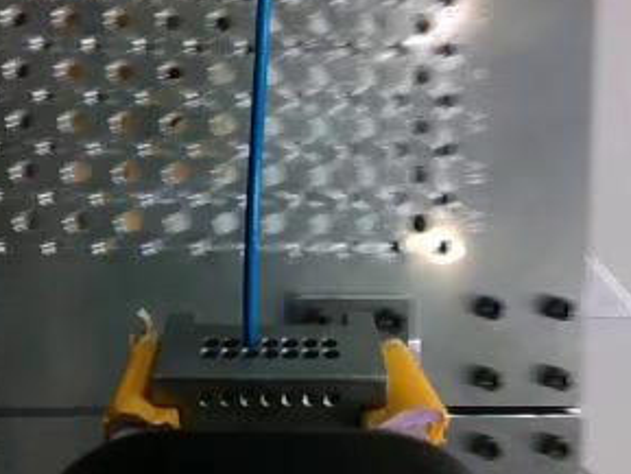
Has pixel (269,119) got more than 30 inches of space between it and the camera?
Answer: no
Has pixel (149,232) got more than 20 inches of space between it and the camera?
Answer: no
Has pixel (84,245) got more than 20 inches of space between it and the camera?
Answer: no
